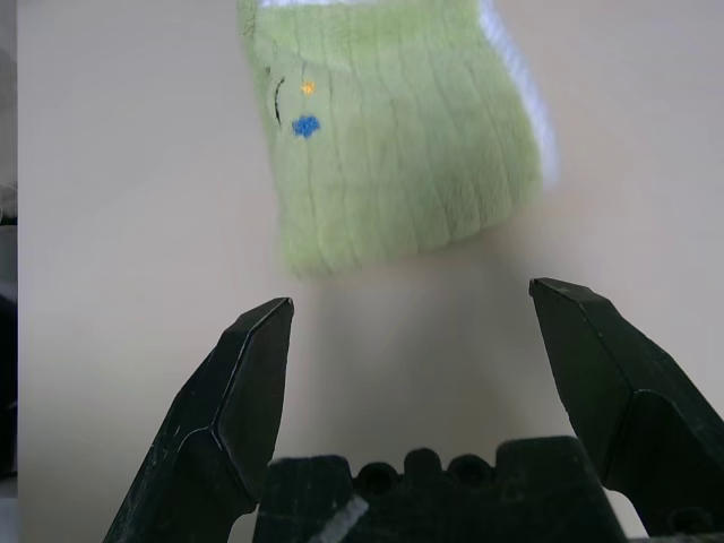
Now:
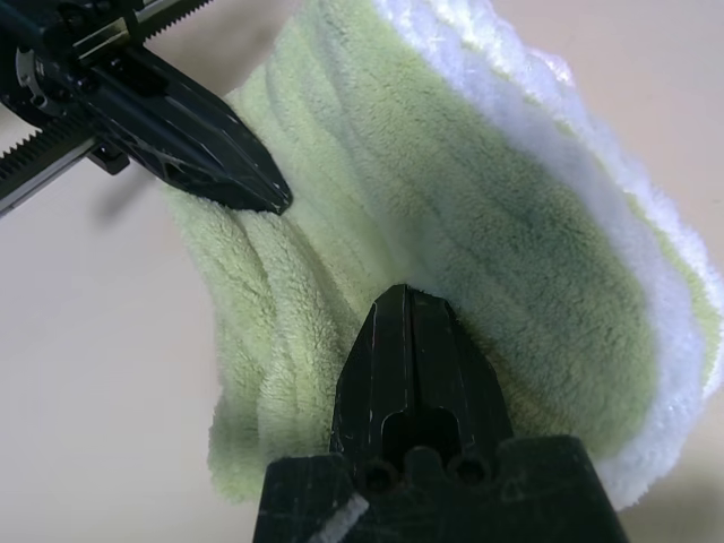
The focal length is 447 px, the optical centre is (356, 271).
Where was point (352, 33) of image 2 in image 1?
out of view
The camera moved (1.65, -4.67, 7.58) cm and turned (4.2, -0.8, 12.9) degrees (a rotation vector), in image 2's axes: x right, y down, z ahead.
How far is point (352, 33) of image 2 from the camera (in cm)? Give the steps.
In image 1: out of view, so can't triangulate
Depth ≈ 14.1 cm
